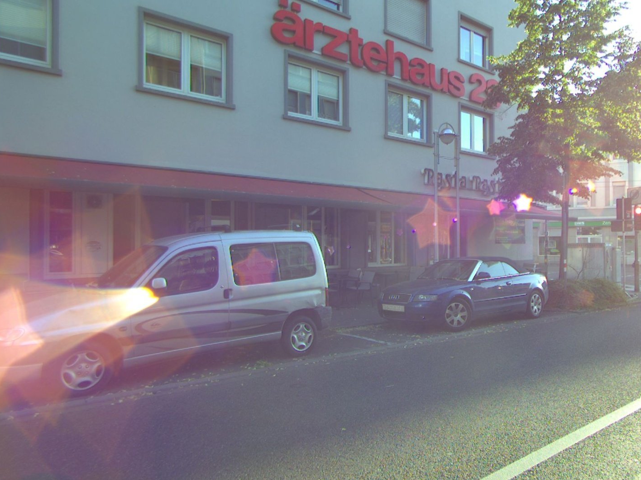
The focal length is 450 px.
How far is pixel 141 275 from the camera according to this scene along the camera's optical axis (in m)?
5.33

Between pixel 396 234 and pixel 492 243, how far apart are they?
4.38 meters

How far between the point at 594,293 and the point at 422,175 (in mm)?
5950

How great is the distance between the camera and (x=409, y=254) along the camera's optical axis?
13788 mm

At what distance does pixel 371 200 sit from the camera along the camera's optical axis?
10553mm

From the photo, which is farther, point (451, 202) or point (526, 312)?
point (451, 202)

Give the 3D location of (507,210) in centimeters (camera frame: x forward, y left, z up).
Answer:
(1344, -585, 89)

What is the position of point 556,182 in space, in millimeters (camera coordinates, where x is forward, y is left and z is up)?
(13199, -7343, 1724)

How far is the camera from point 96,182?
24.6 feet

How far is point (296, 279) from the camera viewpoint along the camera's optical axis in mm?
6493

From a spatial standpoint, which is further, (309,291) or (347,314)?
(347,314)

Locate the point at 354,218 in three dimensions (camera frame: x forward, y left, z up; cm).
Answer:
(1263, -98, 57)

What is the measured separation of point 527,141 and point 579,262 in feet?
13.7

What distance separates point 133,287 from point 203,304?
795 millimetres

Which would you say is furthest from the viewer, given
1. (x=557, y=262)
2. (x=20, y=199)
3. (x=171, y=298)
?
(x=557, y=262)

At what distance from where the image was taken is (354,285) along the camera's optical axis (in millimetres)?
11132

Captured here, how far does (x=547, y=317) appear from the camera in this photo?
9.29 meters

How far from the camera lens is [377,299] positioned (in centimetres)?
867

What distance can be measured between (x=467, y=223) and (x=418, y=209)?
485 cm

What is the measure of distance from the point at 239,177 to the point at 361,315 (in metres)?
4.01

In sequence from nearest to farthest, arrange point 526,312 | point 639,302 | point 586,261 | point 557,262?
point 526,312
point 639,302
point 557,262
point 586,261

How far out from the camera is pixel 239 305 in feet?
19.4

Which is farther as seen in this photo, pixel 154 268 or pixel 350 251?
pixel 350 251
